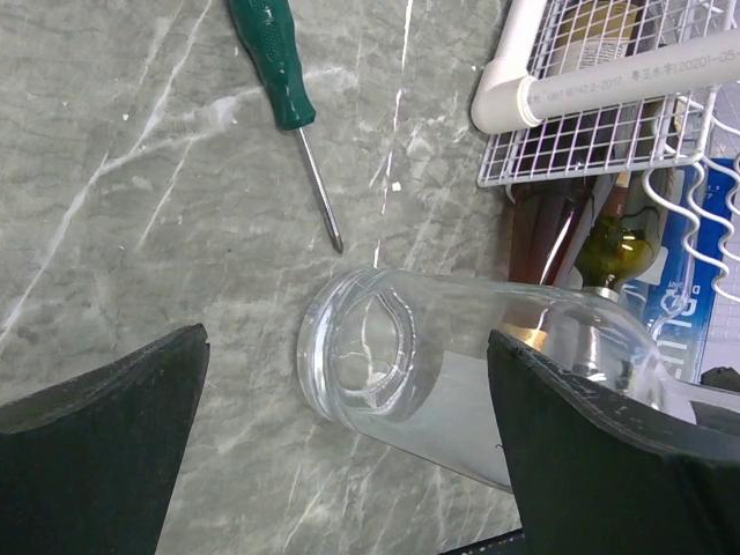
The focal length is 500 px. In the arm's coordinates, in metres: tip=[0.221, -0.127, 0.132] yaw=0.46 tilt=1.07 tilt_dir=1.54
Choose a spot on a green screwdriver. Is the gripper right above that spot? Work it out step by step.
Green screwdriver: pixel (276, 28)
Where the gripper would land: (188, 314)
Error right in the image ≈ 0.029 m
Error up in the image ≈ 0.138 m
Image right, in the arm's axes = (cos(yaw), sin(yaw)) = (cos(0.46), sin(0.46)) = (0.896, 0.444)
Image up, in the arm's axes = (-sin(yaw), cos(yaw)) = (-0.444, 0.896)
Move = error right × image right + error up × image up = 0.029 × (0.896, 0.444) + 0.138 × (-0.444, 0.896) = (-0.035, 0.137) m
Target = tip + move = (0.221, -0.127) + (-0.035, 0.137) = (0.186, 0.010) m
Distance to move = √((-0.035)² + 0.137²) = 0.141 m
Lined up (within 0.02 m)? 0.141 ≥ 0.02, so no
